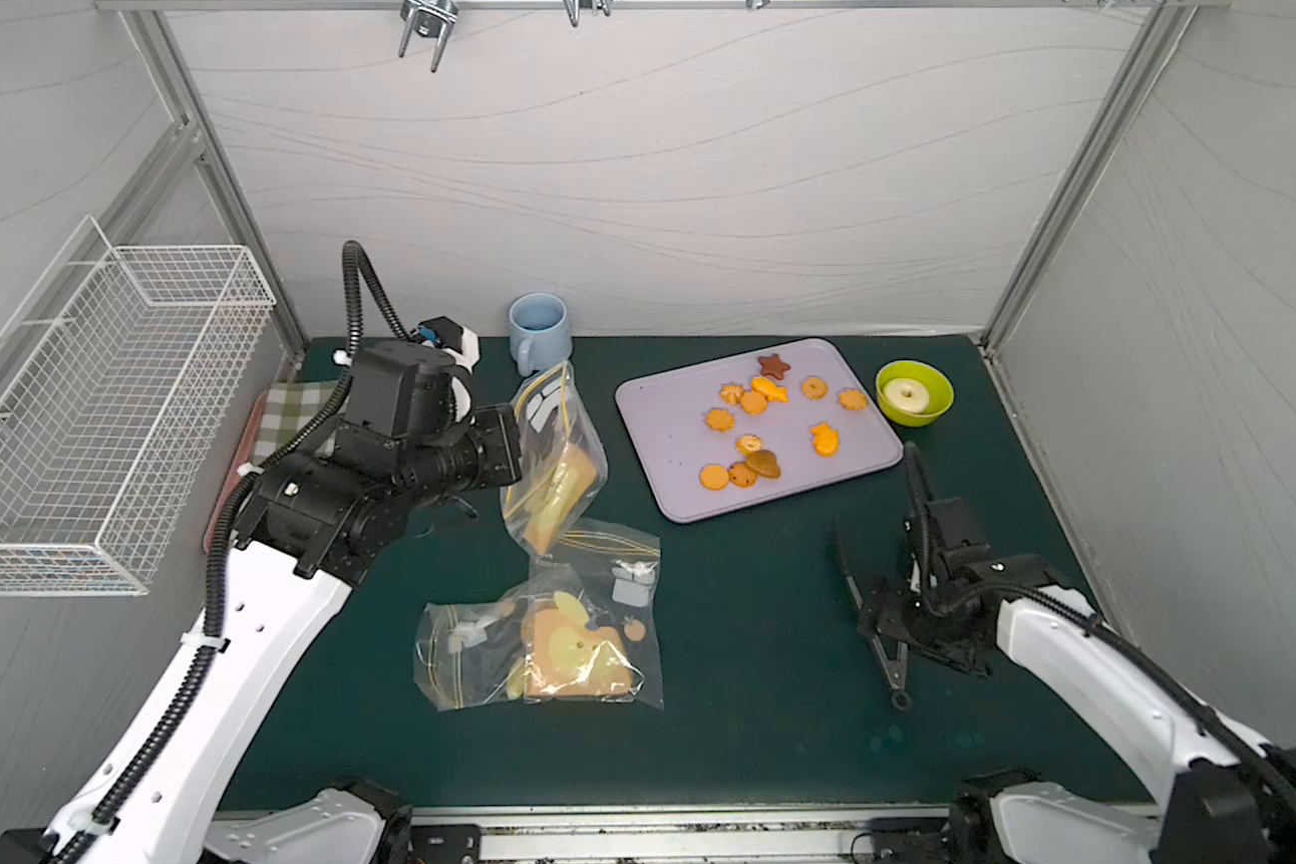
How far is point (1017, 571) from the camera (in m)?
0.624
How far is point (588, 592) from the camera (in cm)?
91.1
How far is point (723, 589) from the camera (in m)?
0.945
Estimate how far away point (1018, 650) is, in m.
0.587
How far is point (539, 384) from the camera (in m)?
0.726
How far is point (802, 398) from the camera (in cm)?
116.8
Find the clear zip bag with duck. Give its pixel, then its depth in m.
(548, 639), 0.861 m
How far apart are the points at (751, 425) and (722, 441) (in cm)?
5.8
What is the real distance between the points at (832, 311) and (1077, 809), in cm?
77.3
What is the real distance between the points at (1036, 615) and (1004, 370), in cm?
81.3
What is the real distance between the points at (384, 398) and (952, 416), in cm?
88.5
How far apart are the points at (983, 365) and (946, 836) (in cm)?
75.2
